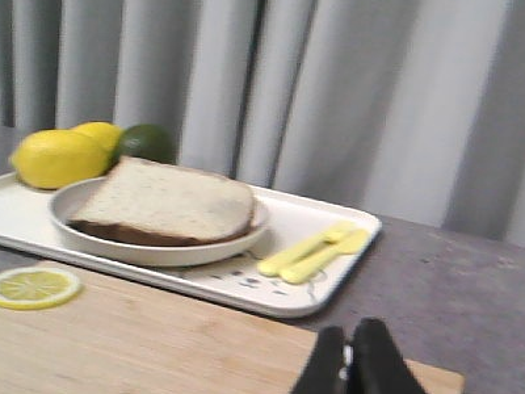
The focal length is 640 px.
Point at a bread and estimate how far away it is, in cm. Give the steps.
Pixel: (147, 202)
Edges: (94, 193), (250, 224)
Size in pixels = sqrt((250 - 94)^2 + (224 - 193)^2) = 159 px
Physical size: about 13.6 cm
Depth = focal length * physical size / size in pixels = 640 * 13.6 / 159 = 54.7 cm
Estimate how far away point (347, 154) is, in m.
0.823
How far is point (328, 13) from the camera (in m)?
0.734
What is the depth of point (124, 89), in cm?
83.2
